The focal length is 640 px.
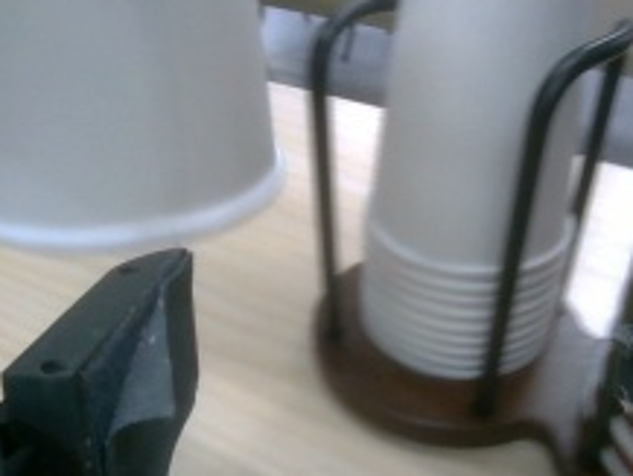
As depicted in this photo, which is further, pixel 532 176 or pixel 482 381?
pixel 482 381

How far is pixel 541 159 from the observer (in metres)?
0.16

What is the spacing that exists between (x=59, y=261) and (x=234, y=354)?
113 millimetres

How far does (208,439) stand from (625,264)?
21.7 centimetres

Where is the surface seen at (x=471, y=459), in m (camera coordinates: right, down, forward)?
(0.053, 0.075, 0.211)

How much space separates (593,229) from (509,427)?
0.527 feet

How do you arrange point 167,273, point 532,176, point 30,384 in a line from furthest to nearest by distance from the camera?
point 532,176
point 167,273
point 30,384

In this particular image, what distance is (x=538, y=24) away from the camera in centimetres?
16.5

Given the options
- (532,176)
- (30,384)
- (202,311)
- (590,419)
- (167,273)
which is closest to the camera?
(30,384)

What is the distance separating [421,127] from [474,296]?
58mm

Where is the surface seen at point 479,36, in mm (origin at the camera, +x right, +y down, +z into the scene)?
(44, -54, 169)

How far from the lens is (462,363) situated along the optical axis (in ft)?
0.72

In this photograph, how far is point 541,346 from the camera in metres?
0.23

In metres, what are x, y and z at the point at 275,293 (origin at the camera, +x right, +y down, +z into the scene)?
(-0.018, 0.025, 0.289)

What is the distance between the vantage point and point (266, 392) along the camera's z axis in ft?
0.79

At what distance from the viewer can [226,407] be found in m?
0.23

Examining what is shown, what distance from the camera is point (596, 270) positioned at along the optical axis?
302 millimetres

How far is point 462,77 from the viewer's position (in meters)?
0.17

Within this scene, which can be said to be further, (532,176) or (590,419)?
(590,419)

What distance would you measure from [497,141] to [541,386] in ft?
0.32

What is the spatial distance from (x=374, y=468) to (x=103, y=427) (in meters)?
0.16

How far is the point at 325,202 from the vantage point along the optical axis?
0.21 m

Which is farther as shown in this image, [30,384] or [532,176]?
[532,176]
